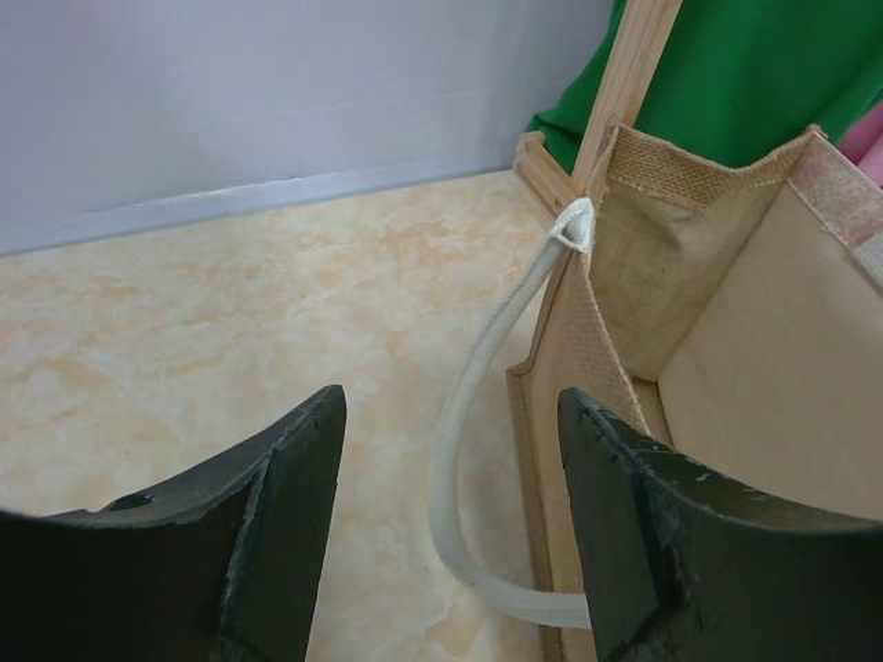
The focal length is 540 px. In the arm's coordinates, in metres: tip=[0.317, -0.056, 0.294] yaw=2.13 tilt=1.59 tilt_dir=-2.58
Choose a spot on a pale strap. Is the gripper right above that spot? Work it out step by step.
Pale strap: pixel (538, 613)
Going straight down, the gripper lands at: (427, 633)
Error right in the image: about 0.042 m
Error up in the image: about -0.027 m (as if seen from straight overhead; perspective puts the point's pixel above the landing spot)
Image right, in the arm's axes = (cos(yaw), sin(yaw)) = (cos(2.13), sin(2.13)) = (-0.531, 0.848)
Image up, in the arm's axes = (-sin(yaw), cos(yaw)) = (-0.848, -0.531)
Move = error right * image right + error up * image up = 0.042 * (-0.531, 0.848) + (-0.027) * (-0.848, -0.531) = (0.001, 0.050) m
Goal = tip + move = (0.317, -0.056) + (0.001, 0.050) = (0.318, -0.006) m
Length of the move = sqrt(0.001^2 + 0.050^2) = 0.050 m
Lined up (within 0.02 m)? 0.050 >= 0.02, so no
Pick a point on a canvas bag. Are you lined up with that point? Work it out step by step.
Canvas bag: pixel (719, 317)
Going straight down, the gripper lands at: (427, 633)
Error right in the image: about 0.201 m
Error up in the image: about 0.182 m
Image right, in the arm's axes = (cos(yaw), sin(yaw)) = (cos(2.13), sin(2.13)) = (-0.531, 0.848)
Image up, in the arm's axes = (-sin(yaw), cos(yaw)) = (-0.848, -0.531)
Move = error right * image right + error up * image up = 0.201 * (-0.531, 0.848) + 0.182 * (-0.848, -0.531) = (-0.261, 0.074) m
Goal = tip + move = (0.317, -0.056) + (-0.261, 0.074) = (0.056, 0.018) m
Length of the move = sqrt((-0.261)^2 + 0.074^2) = 0.271 m
Lined up (within 0.02 m)? 0.271 >= 0.02, so no
